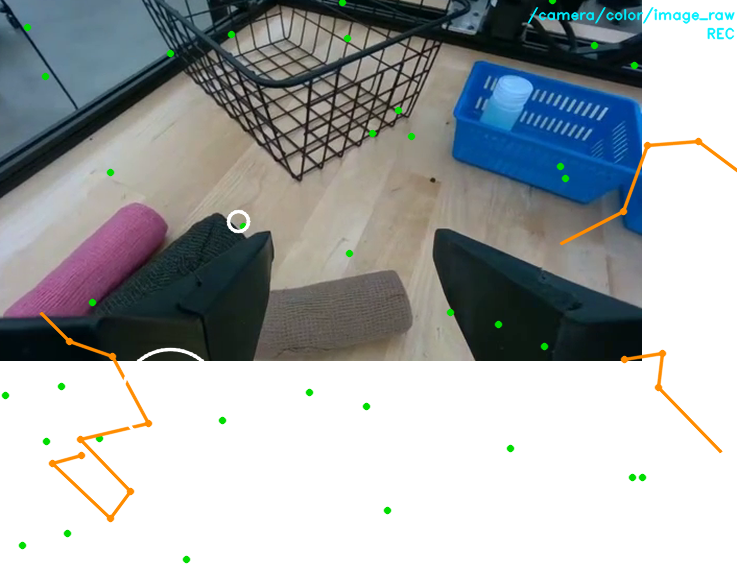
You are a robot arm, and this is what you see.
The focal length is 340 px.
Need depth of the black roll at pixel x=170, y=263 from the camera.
0.226 metres
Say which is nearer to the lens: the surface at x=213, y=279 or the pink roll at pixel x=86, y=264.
the surface at x=213, y=279
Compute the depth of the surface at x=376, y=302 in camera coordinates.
0.212 metres
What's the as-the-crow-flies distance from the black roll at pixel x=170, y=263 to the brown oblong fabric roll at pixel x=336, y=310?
0.114 metres
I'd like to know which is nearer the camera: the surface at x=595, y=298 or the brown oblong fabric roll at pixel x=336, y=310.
the surface at x=595, y=298
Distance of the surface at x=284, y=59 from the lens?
0.462 metres
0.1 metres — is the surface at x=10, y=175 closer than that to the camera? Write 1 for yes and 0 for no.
0
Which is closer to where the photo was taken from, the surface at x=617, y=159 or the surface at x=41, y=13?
the surface at x=617, y=159
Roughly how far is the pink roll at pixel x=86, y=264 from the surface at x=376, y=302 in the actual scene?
0.188 metres
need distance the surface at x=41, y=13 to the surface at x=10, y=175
2.901 metres
